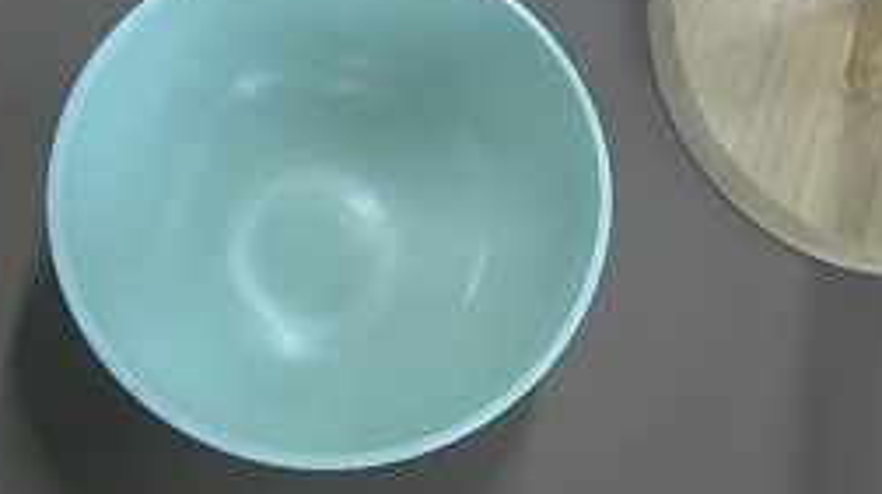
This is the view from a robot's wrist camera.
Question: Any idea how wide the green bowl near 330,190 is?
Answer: It's about 5.2 in across.

